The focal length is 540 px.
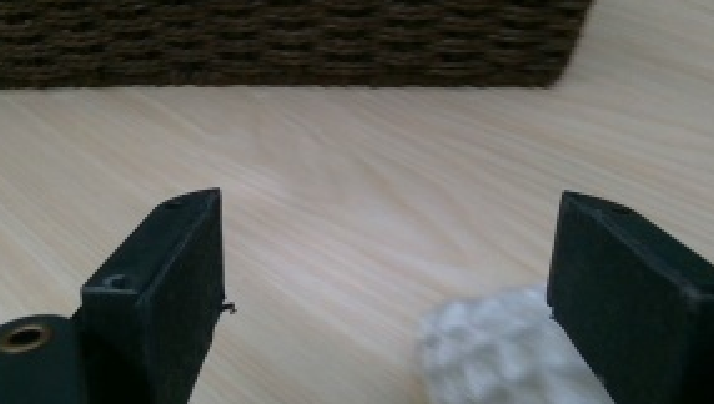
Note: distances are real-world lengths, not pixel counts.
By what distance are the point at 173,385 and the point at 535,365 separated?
11.3cm

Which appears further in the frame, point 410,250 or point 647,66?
point 647,66

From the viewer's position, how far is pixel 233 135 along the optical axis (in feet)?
0.82

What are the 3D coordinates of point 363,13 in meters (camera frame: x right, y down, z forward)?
(0.003, -0.085, 0.243)

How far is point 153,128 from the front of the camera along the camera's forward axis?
0.25 m

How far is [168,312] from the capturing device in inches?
2.84

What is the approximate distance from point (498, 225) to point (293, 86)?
0.12 meters

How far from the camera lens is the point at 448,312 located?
7.45 inches

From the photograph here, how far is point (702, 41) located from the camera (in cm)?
31.2

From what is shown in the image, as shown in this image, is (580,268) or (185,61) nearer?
(580,268)

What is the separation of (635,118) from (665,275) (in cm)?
22.2

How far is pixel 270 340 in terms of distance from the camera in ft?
0.62

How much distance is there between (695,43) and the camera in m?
0.31

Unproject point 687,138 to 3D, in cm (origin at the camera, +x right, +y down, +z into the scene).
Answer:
(15.6, -3.0, 26.0)

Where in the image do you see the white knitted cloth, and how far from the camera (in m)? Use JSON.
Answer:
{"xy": [518, 397], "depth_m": 0.155}

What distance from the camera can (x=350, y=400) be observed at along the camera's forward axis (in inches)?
6.97

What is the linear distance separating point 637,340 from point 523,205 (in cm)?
15.5

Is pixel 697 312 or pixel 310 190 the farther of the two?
pixel 310 190
